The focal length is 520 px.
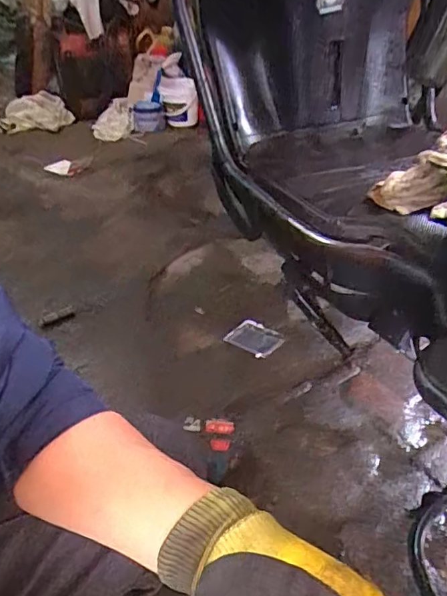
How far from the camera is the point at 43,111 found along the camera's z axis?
2.275 meters

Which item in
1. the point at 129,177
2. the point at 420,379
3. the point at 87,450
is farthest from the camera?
the point at 129,177

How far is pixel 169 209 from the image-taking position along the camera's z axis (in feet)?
5.199

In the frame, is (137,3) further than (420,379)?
Yes

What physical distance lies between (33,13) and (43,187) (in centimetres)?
91.7

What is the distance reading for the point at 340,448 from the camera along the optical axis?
0.869 meters

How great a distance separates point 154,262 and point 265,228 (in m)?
0.597

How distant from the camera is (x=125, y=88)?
90.50 inches

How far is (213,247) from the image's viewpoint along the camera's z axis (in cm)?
138.2

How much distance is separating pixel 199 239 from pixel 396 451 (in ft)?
2.606

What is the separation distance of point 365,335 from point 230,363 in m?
0.302

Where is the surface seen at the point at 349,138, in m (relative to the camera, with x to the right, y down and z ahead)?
(0.236, -0.295, 0.978)

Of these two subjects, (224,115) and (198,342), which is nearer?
(224,115)

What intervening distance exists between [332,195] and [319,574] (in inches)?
23.93

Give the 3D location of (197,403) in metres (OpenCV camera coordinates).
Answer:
(-0.049, 0.201, 0.985)

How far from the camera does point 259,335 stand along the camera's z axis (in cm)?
110.0

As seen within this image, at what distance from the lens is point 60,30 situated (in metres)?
2.257

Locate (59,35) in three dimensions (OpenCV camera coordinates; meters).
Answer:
(-0.664, -1.062, 2.249)

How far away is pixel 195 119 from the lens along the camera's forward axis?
2.154 m

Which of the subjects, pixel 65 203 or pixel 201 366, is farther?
pixel 65 203

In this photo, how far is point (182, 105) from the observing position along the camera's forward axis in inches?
86.94

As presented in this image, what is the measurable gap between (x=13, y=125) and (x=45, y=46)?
351mm

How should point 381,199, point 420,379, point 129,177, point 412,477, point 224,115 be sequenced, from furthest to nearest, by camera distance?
point 129,177
point 224,115
point 412,477
point 381,199
point 420,379
